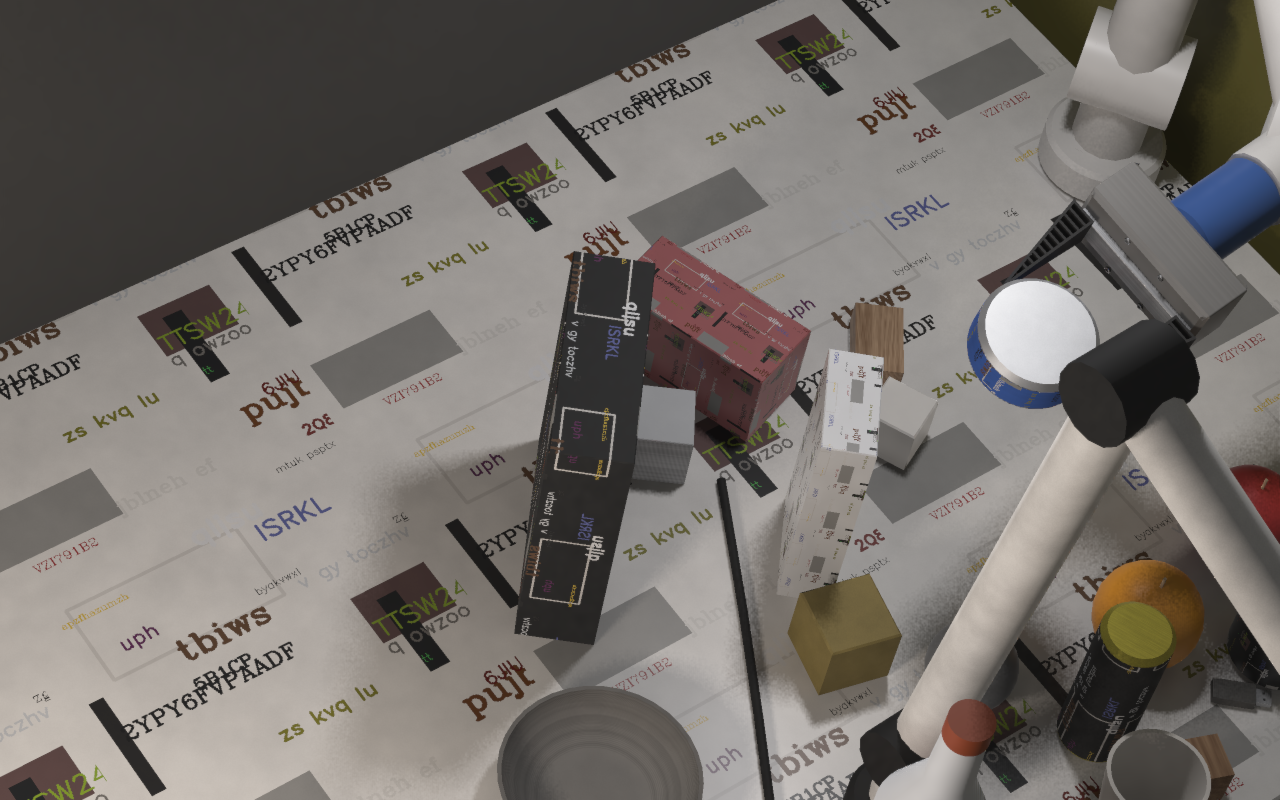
<question>How far is the can at x=1116, y=679 from where the picture was taken? (in centimetres)</question>
<answer>219 centimeters</answer>
<question>How far does the camera sit from the box at x=831, y=472? (in centimetres)</question>
<answer>221 centimeters</answer>
<question>Less than 100 centimeters between the lens and the surface at x=858, y=221?</question>
<answer>no</answer>
<question>Find the depth of the surface at x=297, y=71. (in centimetres)</question>
<answer>235 centimeters</answer>
